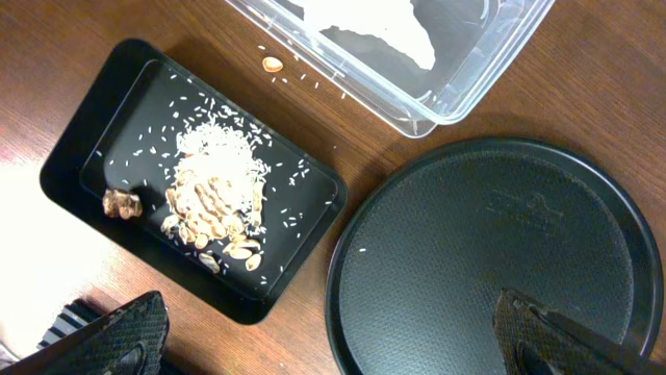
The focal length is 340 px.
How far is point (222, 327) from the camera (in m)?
0.394
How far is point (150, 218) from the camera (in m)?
0.378
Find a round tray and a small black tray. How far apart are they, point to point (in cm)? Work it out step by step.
Round tray: at (501, 215), depth ~ 37.7 cm
Small black tray: at (142, 81), depth ~ 36.4 cm
Gap in the image plane ~ 42.1 cm
Depth gap = 37.7 - 36.4 = 1.3 cm
Total distance = sqrt(gap in the image plane**2 + depth gap**2) = sqrt(42.1**2 + 1.3**2) = 42.1 cm
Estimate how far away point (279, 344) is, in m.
0.395
